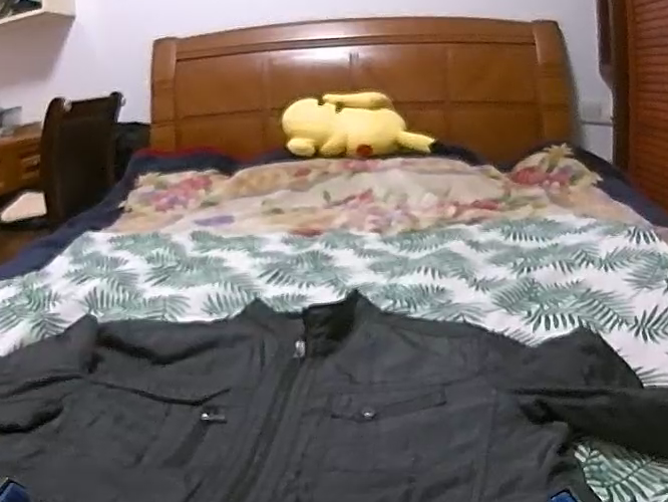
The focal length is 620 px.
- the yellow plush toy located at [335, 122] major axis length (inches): 15
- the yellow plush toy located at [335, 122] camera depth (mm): 1829
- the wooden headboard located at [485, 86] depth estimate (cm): 190
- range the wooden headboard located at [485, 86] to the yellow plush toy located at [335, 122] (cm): 55
